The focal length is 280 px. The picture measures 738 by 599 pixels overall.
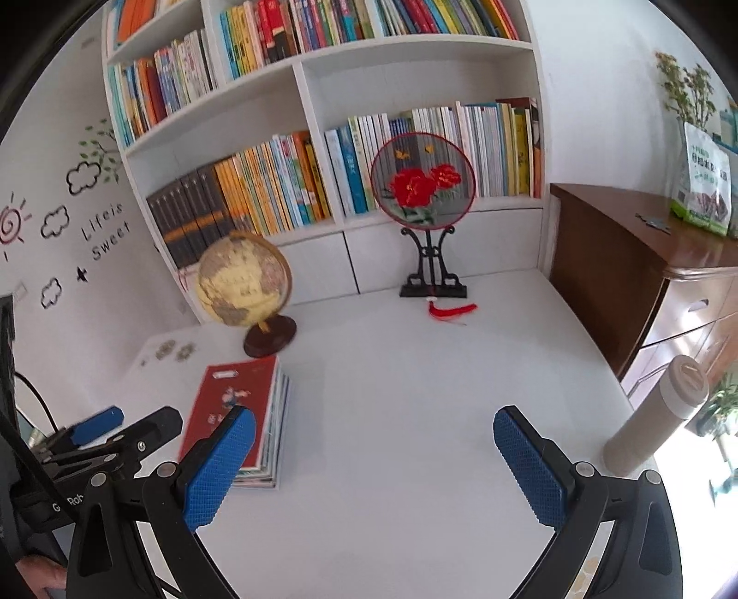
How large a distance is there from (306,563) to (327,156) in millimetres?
713

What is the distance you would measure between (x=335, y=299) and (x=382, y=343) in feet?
0.70

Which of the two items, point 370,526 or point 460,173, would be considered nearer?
point 370,526

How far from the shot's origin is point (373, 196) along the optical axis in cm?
61.1

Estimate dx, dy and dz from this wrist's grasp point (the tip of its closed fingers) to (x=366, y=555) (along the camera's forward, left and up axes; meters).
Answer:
(0.159, 0.010, -0.267)

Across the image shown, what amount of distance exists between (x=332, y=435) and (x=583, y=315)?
0.59m

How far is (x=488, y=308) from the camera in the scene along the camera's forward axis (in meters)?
0.59

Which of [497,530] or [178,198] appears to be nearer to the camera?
[497,530]

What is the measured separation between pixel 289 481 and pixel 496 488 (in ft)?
1.02

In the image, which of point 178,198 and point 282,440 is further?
point 178,198

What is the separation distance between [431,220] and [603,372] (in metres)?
0.46

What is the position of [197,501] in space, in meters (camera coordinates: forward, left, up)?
(0.063, 0.054, -0.053)

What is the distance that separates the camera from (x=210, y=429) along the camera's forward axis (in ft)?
1.32

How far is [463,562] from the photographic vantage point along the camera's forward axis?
25.6 cm

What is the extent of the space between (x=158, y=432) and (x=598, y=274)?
2.252 feet

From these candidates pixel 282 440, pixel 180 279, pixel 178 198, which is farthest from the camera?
pixel 180 279

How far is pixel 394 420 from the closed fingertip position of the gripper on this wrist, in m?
0.34

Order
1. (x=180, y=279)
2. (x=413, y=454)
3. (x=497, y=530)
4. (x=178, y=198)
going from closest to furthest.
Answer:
(x=497, y=530) < (x=413, y=454) < (x=178, y=198) < (x=180, y=279)

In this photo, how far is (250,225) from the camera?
0.64 meters

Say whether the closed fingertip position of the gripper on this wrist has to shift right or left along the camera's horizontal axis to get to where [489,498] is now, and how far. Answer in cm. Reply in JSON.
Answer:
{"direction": "right", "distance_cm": 15.7}

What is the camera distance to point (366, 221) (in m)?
0.60

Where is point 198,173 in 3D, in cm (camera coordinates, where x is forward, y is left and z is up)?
(50.3, 40.8, 35.7)

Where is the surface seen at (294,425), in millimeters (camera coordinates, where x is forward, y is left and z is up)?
(468, 138, -173)

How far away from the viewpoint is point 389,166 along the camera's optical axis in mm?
497

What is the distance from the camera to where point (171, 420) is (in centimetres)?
13.0

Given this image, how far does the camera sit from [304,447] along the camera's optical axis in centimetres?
43.3

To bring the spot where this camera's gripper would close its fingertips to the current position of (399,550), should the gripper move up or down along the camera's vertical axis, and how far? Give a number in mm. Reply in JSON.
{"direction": "down", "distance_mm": 256}
